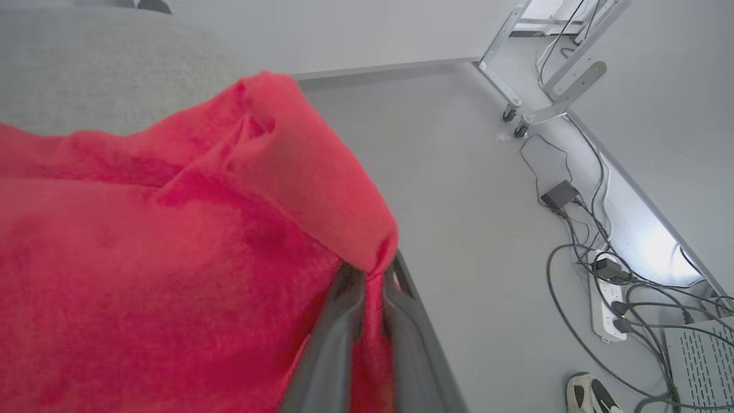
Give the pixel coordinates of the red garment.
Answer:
(172,257)

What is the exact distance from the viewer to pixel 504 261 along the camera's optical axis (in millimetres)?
506

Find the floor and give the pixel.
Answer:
[470,201]

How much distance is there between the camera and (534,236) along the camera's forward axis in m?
0.542

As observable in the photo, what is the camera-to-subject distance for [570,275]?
501 millimetres

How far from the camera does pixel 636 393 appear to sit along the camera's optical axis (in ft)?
1.384

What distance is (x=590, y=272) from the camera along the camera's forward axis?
51.2 centimetres

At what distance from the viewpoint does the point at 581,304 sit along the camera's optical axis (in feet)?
1.602

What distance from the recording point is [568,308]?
477 millimetres

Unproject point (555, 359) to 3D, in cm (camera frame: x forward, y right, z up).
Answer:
(44.6, 30.5, -24.9)

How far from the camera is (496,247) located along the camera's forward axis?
51.9 centimetres

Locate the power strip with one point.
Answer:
(602, 324)

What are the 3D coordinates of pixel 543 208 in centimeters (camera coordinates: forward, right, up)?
(58.5, 36.9, -0.7)
